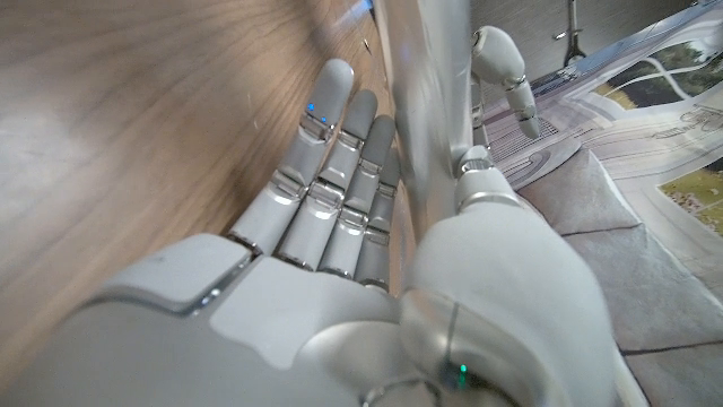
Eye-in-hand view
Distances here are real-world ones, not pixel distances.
Straight-line distance, pixel (617, 87) to pixel (555, 50): 134.3 cm.
In this image, pixel (234, 77) is behind pixel (205, 223) by roughly 4.2 cm.
The depth at pixel (617, 87) is 64.9 cm.
distance from pixel (628, 175) to pixel (550, 46) is roughly 161.4 cm
